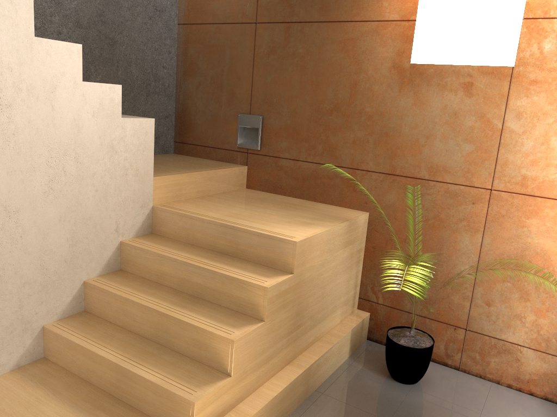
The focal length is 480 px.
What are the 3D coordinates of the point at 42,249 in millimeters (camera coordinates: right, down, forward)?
(-1191, 208, 2437)

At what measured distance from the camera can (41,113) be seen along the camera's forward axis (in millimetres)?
2302

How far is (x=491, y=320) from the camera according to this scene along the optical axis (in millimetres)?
3003

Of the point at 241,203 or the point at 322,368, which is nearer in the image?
the point at 322,368

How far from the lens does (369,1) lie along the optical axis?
3.12 m

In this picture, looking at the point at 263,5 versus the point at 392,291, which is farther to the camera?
the point at 263,5

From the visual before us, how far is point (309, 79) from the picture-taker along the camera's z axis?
3.43m

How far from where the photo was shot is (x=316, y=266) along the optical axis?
9.04 feet

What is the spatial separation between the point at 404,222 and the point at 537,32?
1.34m

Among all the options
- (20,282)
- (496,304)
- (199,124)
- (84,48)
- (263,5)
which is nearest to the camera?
(20,282)

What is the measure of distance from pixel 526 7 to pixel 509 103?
20.4 inches

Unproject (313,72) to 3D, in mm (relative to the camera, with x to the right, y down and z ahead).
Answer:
(244, -963, 3409)

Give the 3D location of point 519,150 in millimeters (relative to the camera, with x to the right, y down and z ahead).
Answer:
(1393, -335, 2786)

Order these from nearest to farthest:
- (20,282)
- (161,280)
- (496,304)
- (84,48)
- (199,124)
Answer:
(20,282) → (161,280) → (496,304) → (84,48) → (199,124)

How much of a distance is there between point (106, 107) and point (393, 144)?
1.78 m

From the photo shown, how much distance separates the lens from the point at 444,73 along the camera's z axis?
9.66 ft

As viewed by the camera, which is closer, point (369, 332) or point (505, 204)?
point (505, 204)

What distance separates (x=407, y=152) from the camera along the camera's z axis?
10.3 ft

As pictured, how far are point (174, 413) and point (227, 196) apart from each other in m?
1.73

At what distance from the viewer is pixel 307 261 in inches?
104

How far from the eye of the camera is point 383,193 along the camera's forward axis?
3.26 meters

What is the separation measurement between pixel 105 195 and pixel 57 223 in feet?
1.04

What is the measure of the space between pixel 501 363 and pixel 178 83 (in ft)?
10.5
